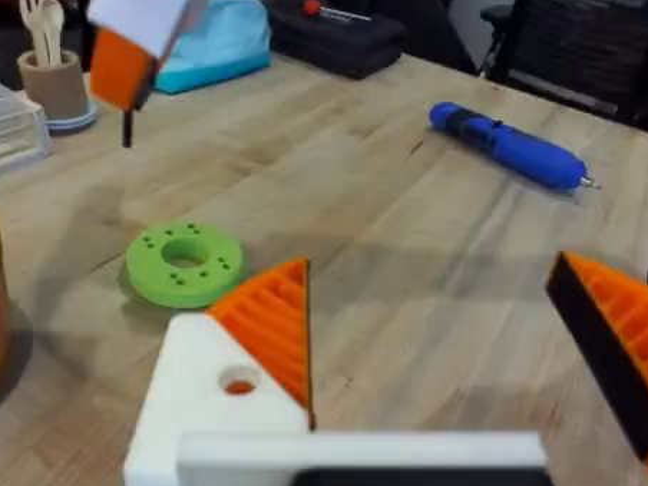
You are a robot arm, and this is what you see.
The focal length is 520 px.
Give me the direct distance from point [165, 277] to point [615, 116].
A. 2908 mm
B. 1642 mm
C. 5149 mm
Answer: B
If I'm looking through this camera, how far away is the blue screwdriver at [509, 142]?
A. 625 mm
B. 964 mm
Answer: A
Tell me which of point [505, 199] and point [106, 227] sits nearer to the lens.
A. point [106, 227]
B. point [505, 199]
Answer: A
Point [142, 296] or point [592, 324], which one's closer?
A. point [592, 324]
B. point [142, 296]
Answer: A
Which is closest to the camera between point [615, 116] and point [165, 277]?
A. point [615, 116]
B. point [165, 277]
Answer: B
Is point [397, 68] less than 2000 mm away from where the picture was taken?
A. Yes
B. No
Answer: A
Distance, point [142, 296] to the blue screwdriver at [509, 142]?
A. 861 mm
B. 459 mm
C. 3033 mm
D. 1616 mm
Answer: B
